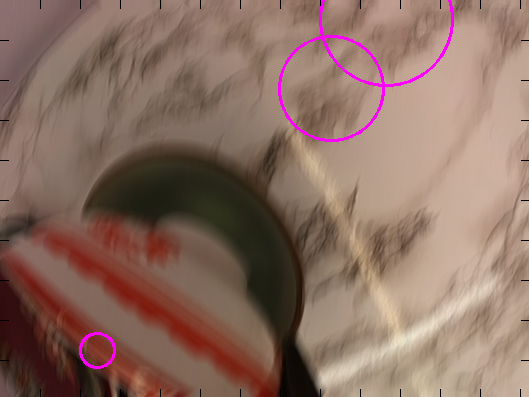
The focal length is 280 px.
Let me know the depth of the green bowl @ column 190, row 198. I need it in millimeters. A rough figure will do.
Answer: 117 mm
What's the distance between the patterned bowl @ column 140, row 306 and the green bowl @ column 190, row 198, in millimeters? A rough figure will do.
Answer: 74 mm
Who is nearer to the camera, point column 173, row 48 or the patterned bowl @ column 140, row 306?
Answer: the patterned bowl @ column 140, row 306
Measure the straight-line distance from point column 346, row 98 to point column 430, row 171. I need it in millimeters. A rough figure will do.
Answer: 71 mm
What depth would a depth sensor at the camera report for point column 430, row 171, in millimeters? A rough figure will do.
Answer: 156 mm
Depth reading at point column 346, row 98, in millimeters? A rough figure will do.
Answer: 163 mm
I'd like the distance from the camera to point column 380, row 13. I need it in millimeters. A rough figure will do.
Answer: 157 mm
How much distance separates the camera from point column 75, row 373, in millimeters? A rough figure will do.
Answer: 150 mm
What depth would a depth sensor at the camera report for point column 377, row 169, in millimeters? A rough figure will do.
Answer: 161 mm
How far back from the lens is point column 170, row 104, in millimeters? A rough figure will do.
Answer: 180 mm
